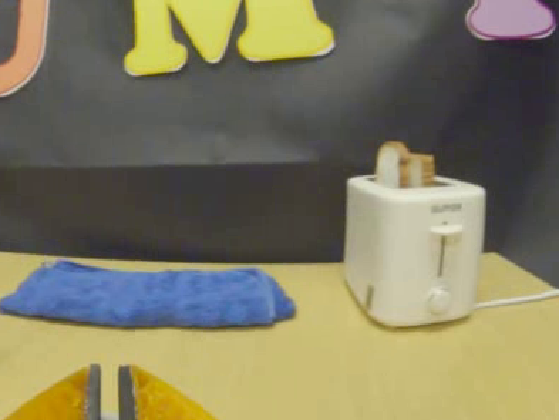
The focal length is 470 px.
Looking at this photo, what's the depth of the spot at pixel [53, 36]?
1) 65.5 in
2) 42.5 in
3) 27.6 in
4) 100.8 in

3) 27.6 in

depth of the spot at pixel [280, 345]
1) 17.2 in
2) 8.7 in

1) 17.2 in

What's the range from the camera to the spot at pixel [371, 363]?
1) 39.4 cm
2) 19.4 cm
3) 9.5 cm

1) 39.4 cm

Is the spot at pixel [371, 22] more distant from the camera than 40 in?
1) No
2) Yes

1) No

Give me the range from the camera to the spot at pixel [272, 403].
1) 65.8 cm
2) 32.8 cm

2) 32.8 cm

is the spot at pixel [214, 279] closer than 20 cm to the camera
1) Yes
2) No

2) No

